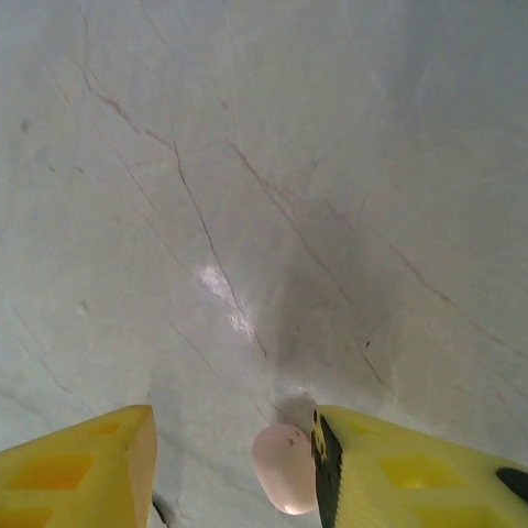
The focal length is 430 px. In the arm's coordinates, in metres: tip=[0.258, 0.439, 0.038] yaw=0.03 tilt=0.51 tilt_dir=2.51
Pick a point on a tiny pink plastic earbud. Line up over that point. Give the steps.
Tiny pink plastic earbud: pixel (284, 470)
Spot straight below the gripper: (268, 385)
Gap right in the picture ≈ 0.009 m
Gap up in the picture ≈ -0.015 m
Picture right, in the arm's axes = (cos(yaw), sin(yaw)) = (cos(0.03), sin(0.03)) = (1.000, 0.030)
Picture up, in the arm's axes = (-sin(yaw), cos(yaw)) = (-0.030, 1.000)
Move = gap right * picture right + gap up * picture up = 0.009 * (1.000, 0.030) + (-0.015) * (-0.030, 1.000) = (0.009, -0.015) m
Goal = tip + move = (0.258, 0.439) + (0.009, -0.015) = (0.267, 0.424) m
Distance to move = sqrt(0.009^2 + (-0.015)^2) = 0.017 m
Lined up before the move (within 0.02 m)? 0.017 < 0.02, so yes
